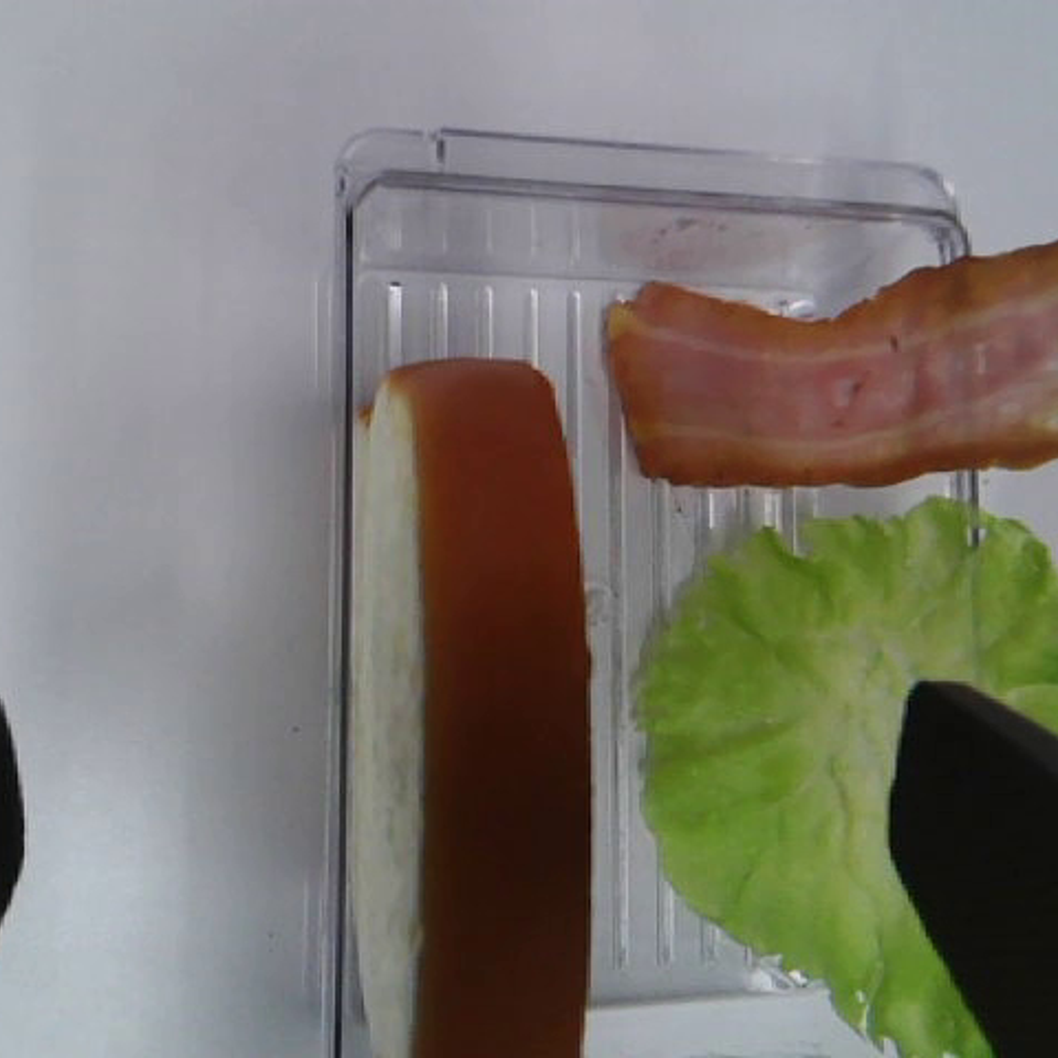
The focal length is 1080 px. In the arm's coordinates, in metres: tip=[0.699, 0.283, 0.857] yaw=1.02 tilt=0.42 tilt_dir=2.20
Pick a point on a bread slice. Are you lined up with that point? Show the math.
Bread slice: pixel (472, 708)
Where the gripper would land: (455, 766)
Gap right in the image: about 0.001 m
Gap up in the image: about 0.006 m
Image right, in the arm's axes = (cos(yaw), sin(yaw)) = (cos(1.02), sin(1.02)) = (0.523, 0.852)
Image up, in the arm's axes = (-sin(yaw), cos(yaw)) = (-0.852, 0.523)
Move = gap right * image right + gap up * image up = 0.001 * (0.523, 0.852) + 0.006 * (-0.852, 0.523) = (-0.005, 0.004) m
New position = tip + move = (0.699, 0.283) + (-0.005, 0.004) = (0.694, 0.287) m
Distance to move = sqrt((-0.005)^2 + 0.004^2) = 0.006 m
Lined up (within 0.02 m)? 0.006 < 0.02, so yes
